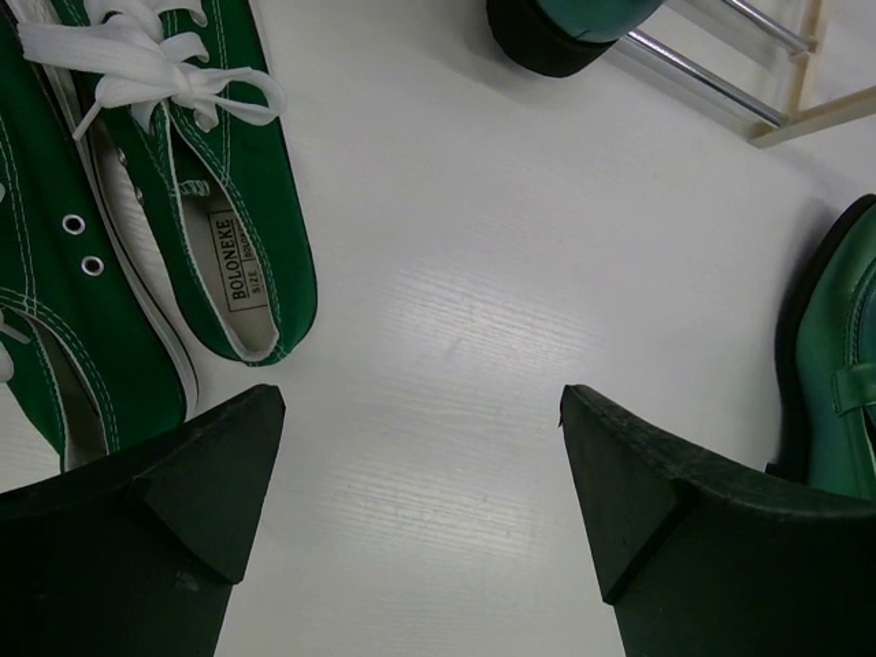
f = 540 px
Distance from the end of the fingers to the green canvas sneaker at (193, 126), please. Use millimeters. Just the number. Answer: 151
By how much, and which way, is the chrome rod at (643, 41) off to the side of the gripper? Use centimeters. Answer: right by 13.7
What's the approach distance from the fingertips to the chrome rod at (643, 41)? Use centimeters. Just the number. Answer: 28.0
